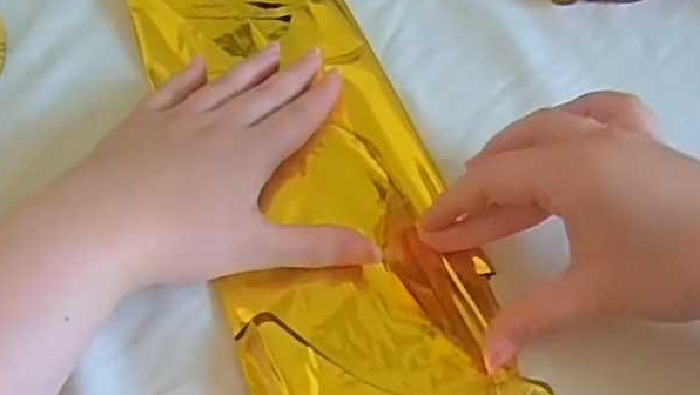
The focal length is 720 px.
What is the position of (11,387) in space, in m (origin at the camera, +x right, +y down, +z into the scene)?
(-0.118, 0.066, 0.246)

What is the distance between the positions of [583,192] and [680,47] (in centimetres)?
20.8

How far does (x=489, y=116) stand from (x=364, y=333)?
15.0 centimetres

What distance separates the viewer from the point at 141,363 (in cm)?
29.8

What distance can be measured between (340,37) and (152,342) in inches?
8.19

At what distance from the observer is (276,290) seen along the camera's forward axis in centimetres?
32.5

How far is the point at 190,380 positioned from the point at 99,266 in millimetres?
62

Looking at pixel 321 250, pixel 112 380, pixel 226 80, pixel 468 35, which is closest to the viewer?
pixel 112 380

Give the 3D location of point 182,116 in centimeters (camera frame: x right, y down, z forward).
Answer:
(-7.9, -3.7, 34.0)

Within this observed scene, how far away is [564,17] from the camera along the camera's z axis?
0.451 m

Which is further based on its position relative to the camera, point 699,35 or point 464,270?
point 699,35

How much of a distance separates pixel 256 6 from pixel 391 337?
0.728 ft

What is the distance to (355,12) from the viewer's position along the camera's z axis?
0.434m

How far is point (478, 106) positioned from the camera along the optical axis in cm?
40.1

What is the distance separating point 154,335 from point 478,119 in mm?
205

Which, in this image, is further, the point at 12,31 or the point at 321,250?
the point at 12,31

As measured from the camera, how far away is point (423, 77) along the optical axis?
410 millimetres

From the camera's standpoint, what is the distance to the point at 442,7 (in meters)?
0.444

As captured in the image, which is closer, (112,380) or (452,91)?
(112,380)

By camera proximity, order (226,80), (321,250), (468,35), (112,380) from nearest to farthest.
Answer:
(112,380) < (321,250) < (226,80) < (468,35)

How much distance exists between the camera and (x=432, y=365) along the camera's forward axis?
0.309 meters

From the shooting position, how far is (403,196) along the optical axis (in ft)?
1.173

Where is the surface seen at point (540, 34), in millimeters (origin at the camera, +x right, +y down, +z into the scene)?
(114, -96, 439)
